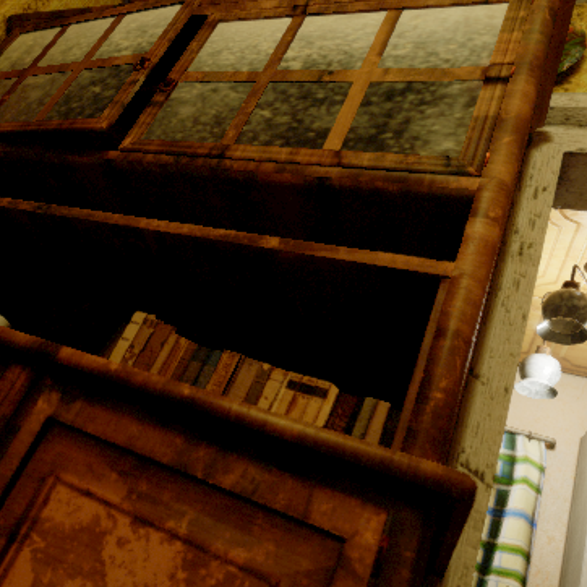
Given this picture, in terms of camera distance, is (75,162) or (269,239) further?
(75,162)

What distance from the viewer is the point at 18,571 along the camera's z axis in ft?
1.98

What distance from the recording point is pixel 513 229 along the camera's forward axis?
149 cm

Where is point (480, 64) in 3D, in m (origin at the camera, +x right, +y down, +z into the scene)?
(0.39, -0.49, 1.23)

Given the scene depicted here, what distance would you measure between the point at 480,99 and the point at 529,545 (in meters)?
3.08

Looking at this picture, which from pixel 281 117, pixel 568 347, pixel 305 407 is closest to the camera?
pixel 305 407

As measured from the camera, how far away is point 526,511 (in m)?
3.40

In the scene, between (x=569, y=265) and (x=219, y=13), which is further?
(x=569, y=265)

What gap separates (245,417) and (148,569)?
217 millimetres

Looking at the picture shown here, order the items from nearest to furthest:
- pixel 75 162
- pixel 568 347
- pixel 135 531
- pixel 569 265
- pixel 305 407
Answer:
pixel 135 531 → pixel 305 407 → pixel 75 162 → pixel 569 265 → pixel 568 347

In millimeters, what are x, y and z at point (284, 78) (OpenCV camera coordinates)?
(-36, -534, 1347)

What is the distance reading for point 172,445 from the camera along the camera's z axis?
66 cm

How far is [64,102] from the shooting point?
4.69 feet

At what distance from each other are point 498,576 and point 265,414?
322cm

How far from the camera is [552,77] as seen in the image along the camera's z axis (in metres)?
1.53

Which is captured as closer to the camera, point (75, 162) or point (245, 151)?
point (245, 151)

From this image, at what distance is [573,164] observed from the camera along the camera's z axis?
1.64 metres

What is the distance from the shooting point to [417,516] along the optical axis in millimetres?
586

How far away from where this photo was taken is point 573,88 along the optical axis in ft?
5.92

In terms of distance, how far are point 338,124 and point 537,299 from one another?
2.65 meters

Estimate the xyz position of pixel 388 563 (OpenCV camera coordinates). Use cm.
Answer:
(10, 29, 56)

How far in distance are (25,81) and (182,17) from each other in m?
0.56

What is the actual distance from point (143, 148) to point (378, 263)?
698 mm
